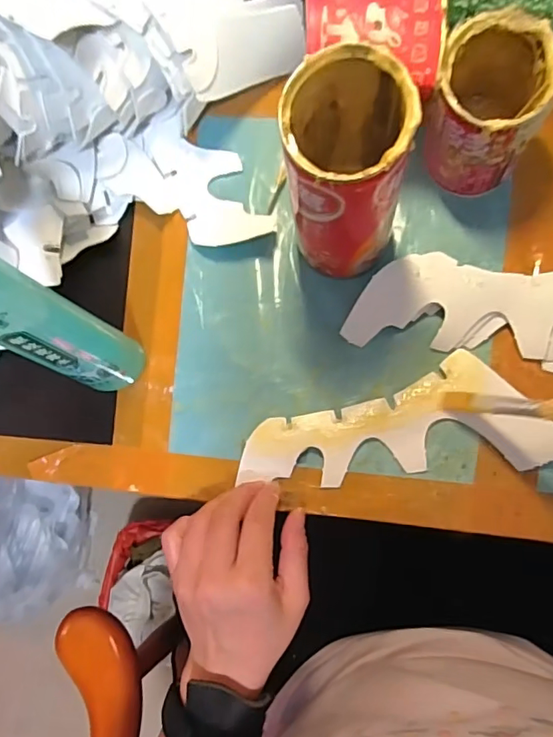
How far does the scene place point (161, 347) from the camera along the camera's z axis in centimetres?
38.6

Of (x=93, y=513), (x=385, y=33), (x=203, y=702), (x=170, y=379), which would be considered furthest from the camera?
(x=93, y=513)

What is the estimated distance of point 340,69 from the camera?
11.30 inches

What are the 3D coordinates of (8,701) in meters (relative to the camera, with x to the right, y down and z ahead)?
(-0.644, 0.806, 1.079)

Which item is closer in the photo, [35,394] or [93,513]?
[35,394]

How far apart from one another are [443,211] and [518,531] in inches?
9.06

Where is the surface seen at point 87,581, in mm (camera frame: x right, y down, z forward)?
(-433, 503, 1091)

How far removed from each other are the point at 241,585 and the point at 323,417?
13.2cm

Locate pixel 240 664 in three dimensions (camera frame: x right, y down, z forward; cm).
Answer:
(-2.3, 19.2, 28.8)

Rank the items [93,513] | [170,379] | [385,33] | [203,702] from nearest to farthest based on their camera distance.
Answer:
1. [203,702]
2. [385,33]
3. [170,379]
4. [93,513]

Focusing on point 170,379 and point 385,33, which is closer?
point 385,33

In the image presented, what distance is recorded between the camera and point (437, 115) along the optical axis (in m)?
0.34

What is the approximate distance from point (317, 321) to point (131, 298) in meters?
0.14

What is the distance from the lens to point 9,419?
0.41 m

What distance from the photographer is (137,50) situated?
35.7 centimetres

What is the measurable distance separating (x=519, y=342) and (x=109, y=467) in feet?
1.00

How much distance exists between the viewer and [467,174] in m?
0.36

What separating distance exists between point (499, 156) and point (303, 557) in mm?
277

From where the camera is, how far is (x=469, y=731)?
23.3 cm

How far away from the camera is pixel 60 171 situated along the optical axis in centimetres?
38.1

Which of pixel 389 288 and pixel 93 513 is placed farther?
pixel 93 513

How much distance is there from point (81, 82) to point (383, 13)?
0.18 meters

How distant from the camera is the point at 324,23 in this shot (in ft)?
1.07
